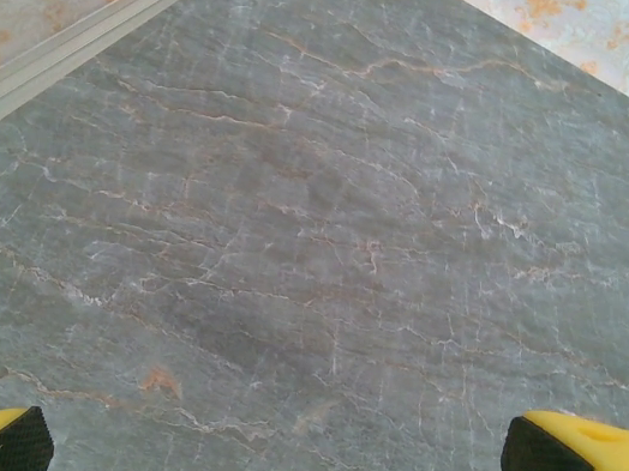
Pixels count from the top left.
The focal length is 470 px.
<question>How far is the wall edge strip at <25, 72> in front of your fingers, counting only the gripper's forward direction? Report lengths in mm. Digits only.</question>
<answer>248</answer>
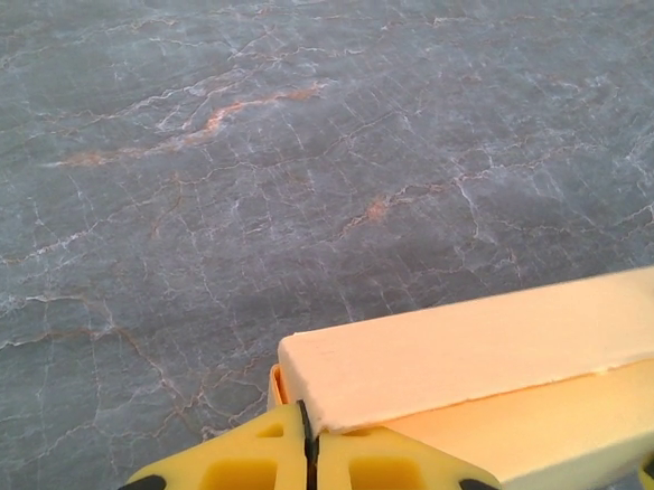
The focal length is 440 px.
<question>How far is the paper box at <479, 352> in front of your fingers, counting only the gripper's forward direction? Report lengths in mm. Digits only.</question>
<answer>17</answer>
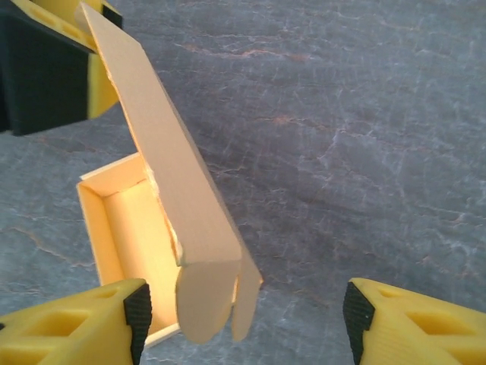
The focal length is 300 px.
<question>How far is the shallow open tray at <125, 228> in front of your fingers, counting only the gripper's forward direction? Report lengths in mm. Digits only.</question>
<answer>161</answer>
